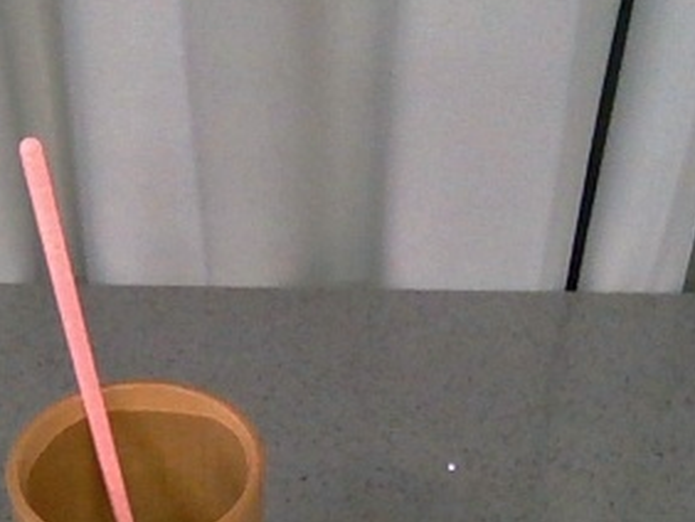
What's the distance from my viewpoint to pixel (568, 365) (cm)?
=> 57.9
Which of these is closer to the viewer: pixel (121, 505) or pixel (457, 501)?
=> pixel (121, 505)
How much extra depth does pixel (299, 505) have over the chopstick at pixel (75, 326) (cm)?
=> 14.9
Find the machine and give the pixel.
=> Not found
